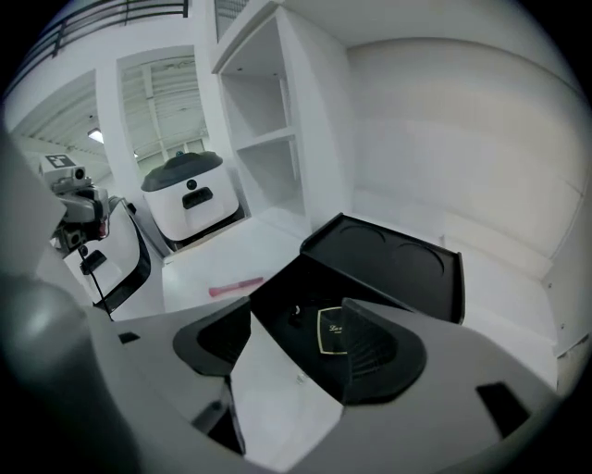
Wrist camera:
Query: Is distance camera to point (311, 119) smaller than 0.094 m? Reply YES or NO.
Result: NO
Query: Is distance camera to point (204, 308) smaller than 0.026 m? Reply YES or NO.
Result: NO
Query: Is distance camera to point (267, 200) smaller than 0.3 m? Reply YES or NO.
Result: NO
